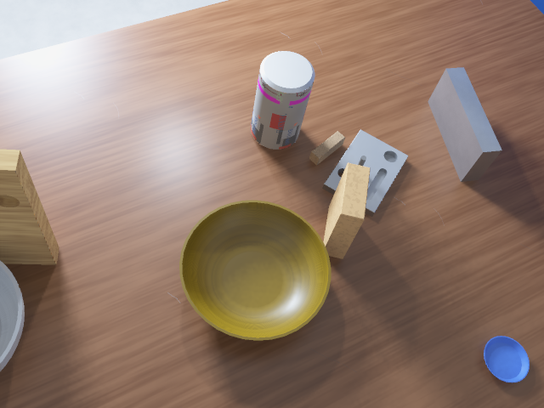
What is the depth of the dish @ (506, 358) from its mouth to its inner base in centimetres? 0.7 centimetres
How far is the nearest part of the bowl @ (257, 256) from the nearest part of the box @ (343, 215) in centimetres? 0.7 centimetres
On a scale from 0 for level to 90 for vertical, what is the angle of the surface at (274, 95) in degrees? 90 deg
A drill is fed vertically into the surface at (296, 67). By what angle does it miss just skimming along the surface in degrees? 90 deg
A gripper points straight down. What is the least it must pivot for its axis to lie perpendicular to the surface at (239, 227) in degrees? 40 deg
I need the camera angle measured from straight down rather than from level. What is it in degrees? 31 deg
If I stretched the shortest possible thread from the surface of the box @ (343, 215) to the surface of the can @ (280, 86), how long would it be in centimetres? 10.0 centimetres
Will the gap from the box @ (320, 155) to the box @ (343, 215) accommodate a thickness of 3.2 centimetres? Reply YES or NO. YES
